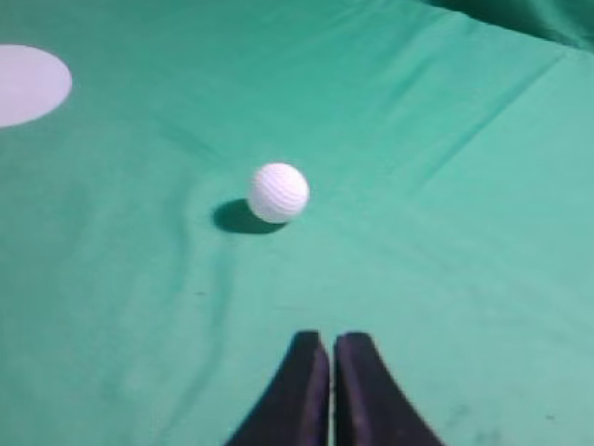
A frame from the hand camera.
Measure how much further back the point at (142, 70) is relative to the point at (306, 288). (Unit: cm) 22.5
Measure how much further back the point at (436, 38) is relative to the point at (430, 225). (Unit: cm) 22.6
Measure how much further back the point at (583, 174) is relative to the point at (150, 368). (Unit: cm) 12.8
What's the z-distance of the point at (38, 424) from the camera, in cm? 36.3
What distance is there between the point at (306, 288) and the point at (436, 38), in cm? 37.9
